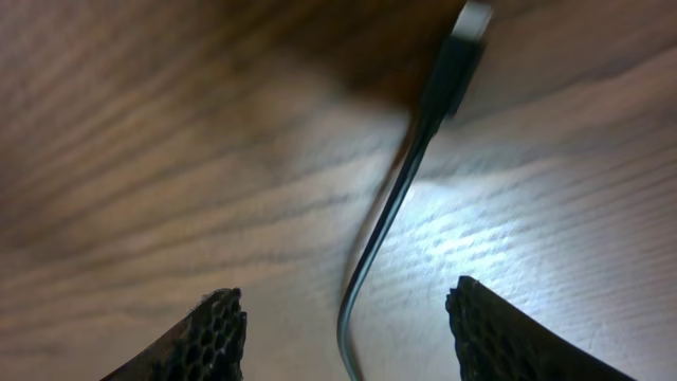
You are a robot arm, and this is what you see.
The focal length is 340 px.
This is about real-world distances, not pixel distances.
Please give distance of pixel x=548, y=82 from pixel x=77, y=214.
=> 18.9 centimeters
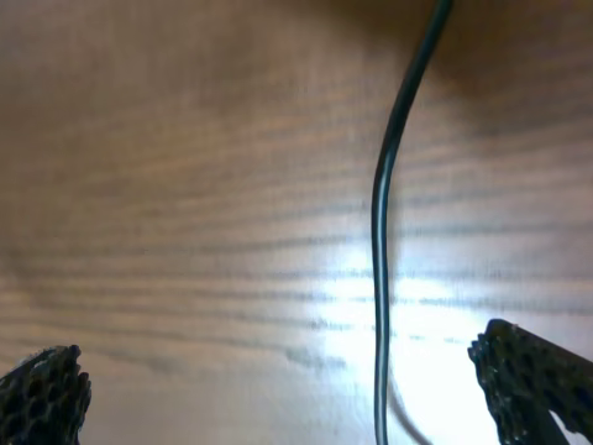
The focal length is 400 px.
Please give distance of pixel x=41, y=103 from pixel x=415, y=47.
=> 16.0 centimeters
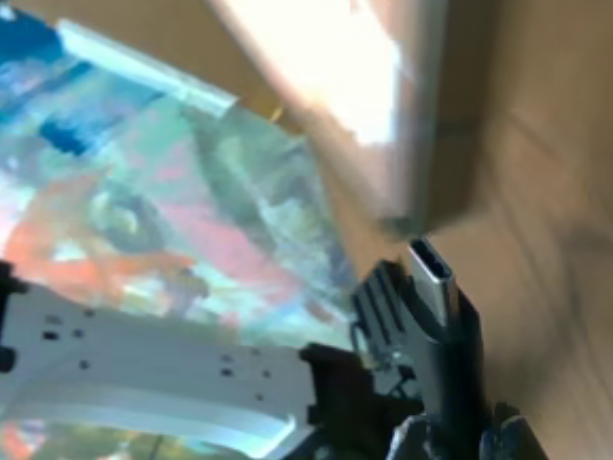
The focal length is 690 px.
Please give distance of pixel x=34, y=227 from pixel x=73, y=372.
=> 75.4 centimeters
